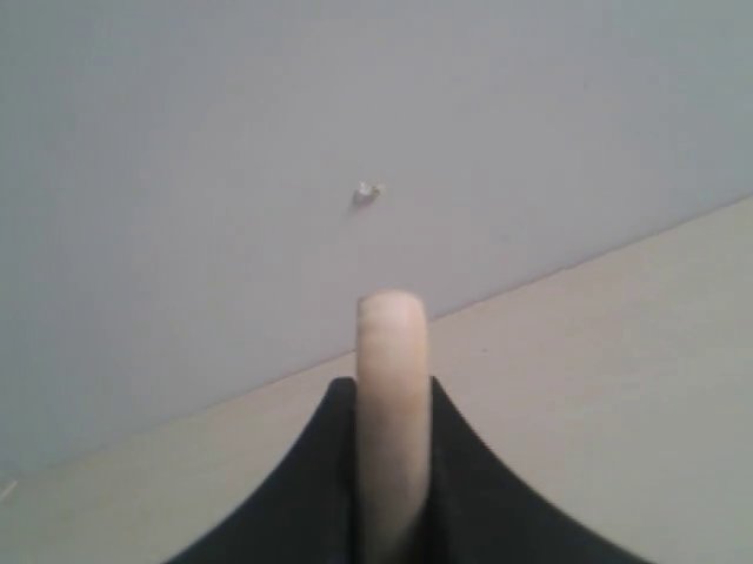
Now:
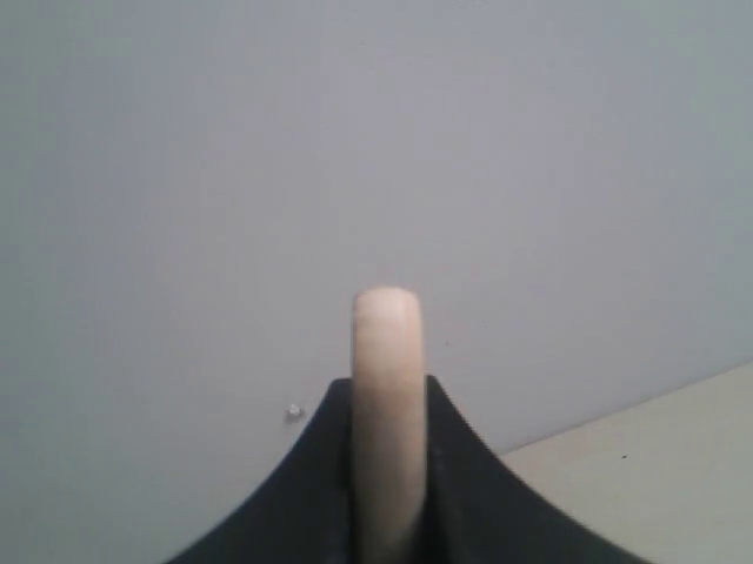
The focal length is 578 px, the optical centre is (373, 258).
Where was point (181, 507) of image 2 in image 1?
[201, 328]
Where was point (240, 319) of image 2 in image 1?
[287, 60]
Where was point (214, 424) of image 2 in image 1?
[247, 217]
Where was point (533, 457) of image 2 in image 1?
[675, 237]
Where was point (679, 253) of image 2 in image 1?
out of view
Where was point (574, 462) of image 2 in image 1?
[744, 229]
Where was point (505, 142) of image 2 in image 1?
out of view
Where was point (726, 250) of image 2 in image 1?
out of view
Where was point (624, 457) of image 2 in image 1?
out of view
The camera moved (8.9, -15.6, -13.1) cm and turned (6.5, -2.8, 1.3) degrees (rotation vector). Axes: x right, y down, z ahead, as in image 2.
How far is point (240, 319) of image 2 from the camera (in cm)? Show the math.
Match in image 1: (287, 60)
Lens distortion: small
Corrected for the turn = (287, 60) rotated by (-6.5, 2.8, -1.3) degrees = (314, 133)
Shift in y = 133 - 319 = -186 px
Pixels from centre = 133 - 258 = -125 px
Depth = (focal length × move down - pixels from centre × move ahead) / shift = (578 × (-15.6) - (-125) × (-13.1)) / (-186) = (-9016.8 - 1637.5) / (-186) = -10654.3 / (-186) = 57.3 cm
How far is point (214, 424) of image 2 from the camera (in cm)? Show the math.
Match in image 1: (247, 217)
Lens distortion: small
Corrected for the turn = (247, 217) rotated by (-6.5, 2.8, -1.3) degrees = (276, 285)
Shift in y = 285 - 424 = -139 px
Pixels from centre = 285 - 258 = 27 px
Depth = (focal length × move down - pixels from centre × move ahead) / shift = (578 × (-15.6) - 27 × (-13.1)) / (-139) = (-9016.8 - (-353.7)) / (-139) = -8663.1 / (-139) = 62.3 cm
